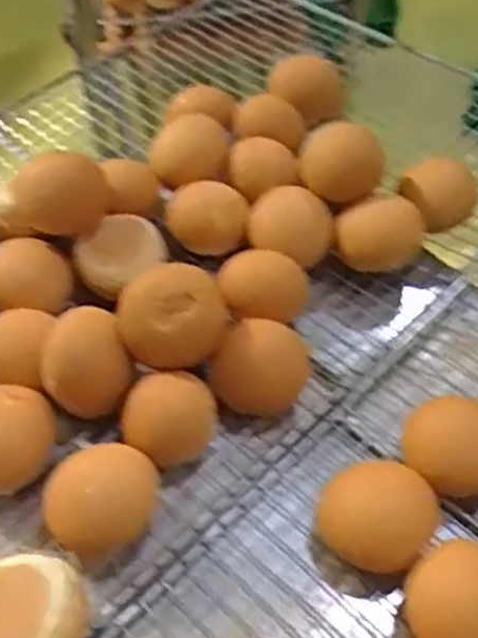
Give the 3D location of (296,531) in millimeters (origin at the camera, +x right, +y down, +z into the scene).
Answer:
(42, 155, 577)

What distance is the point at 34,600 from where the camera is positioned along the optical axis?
48.4cm

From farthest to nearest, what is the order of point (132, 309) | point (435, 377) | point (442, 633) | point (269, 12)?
point (269, 12) > point (435, 377) > point (132, 309) > point (442, 633)

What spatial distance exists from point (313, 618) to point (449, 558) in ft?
0.337

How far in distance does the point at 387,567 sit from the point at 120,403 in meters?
0.236

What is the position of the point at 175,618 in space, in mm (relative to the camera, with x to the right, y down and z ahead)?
(-43, 204, 540)

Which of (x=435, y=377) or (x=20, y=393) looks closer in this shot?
(x=20, y=393)

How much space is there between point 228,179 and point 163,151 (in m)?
0.073

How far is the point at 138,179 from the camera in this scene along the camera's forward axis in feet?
2.462

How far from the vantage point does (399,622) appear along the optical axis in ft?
1.729

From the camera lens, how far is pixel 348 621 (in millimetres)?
539

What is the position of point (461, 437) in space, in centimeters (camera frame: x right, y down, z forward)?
(15.9, 8.5, 56.6)

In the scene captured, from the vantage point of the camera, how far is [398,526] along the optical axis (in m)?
0.551

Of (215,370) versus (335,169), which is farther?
(335,169)

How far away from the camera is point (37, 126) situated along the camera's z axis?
2.887ft

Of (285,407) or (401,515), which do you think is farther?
(285,407)

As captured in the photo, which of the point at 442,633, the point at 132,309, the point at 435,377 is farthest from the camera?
the point at 435,377

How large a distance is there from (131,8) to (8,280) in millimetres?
951

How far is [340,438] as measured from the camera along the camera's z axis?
2.042 ft

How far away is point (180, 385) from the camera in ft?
1.956

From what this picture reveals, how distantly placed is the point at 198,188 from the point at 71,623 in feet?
1.333

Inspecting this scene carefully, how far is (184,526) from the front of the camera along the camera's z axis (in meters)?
0.584

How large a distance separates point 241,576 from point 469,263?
0.355m
